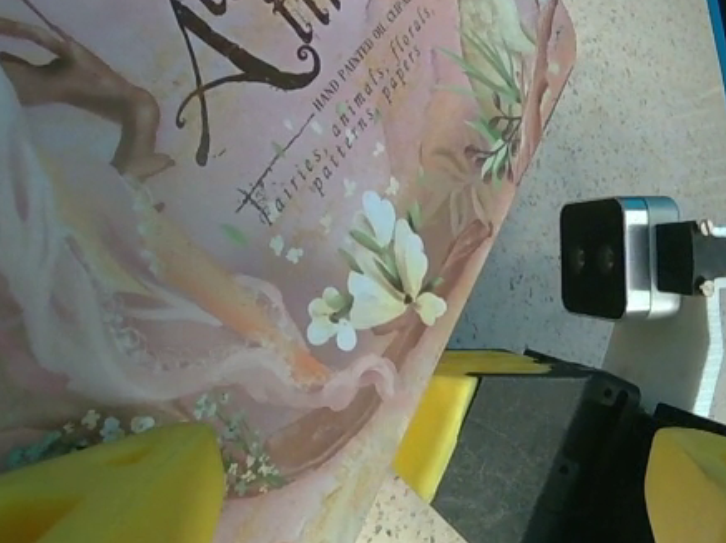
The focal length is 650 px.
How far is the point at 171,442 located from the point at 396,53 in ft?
0.317

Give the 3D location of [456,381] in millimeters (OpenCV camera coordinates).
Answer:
(25, 29, 174)

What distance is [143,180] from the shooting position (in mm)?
108

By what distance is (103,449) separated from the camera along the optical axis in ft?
0.280

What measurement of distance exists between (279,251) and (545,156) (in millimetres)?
255

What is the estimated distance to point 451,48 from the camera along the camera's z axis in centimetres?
15.7

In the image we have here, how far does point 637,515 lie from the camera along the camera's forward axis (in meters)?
0.172

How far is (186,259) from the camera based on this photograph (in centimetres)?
11.2

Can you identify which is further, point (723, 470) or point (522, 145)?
point (522, 145)

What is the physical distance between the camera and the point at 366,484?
0.136 metres

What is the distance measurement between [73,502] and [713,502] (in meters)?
0.071

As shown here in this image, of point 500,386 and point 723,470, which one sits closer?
point 723,470

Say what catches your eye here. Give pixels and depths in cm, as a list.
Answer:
- pink tin (190, 156): 11.3 cm

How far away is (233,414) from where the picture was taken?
0.117 m

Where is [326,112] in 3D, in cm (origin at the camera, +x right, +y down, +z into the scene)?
(-0.7, -3.3, 13.1)

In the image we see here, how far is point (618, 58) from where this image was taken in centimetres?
41.9

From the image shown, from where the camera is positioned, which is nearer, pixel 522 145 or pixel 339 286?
pixel 339 286

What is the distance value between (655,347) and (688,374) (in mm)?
14
